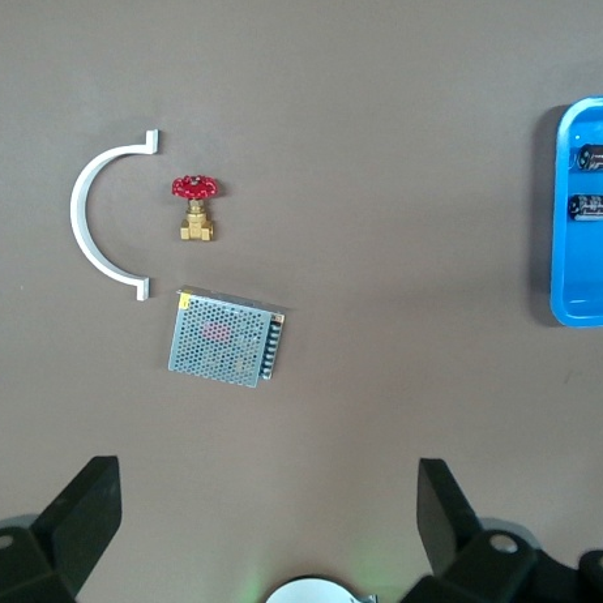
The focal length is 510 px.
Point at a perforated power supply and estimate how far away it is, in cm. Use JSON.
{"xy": [227, 334], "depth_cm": 60.7}
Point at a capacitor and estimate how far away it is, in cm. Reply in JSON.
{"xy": [593, 158], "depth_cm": 56.3}
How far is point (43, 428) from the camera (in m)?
0.673
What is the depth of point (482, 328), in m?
0.640
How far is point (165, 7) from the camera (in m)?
0.555
